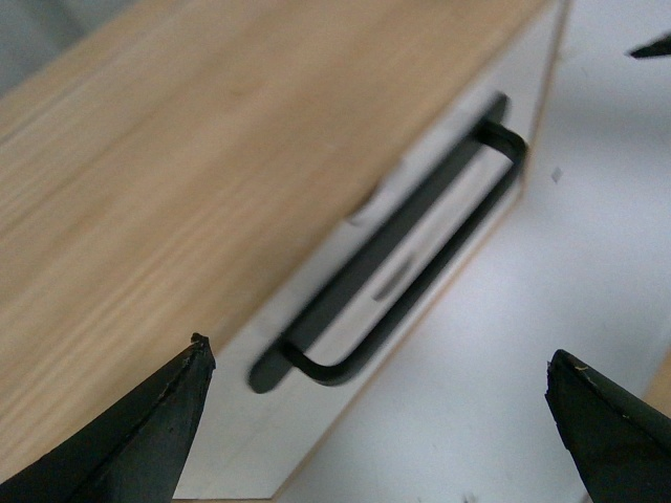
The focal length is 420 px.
**Question:** At what distance from the camera does the point at 412,177 appear? I need it in m.
**Answer:** 0.195 meters

**Question:** Depth ordering question: the point at 360,280 in front of the point at 499,440 relative to the camera?
**Answer:** yes

**Question:** distance between the point at 375,330 and the point at 412,177? I need it in m.
**Answer:** 0.078 meters

**Question:** Estimate the distance from the camera to the point at 375,330. I need it in m.
**Answer:** 0.214 meters

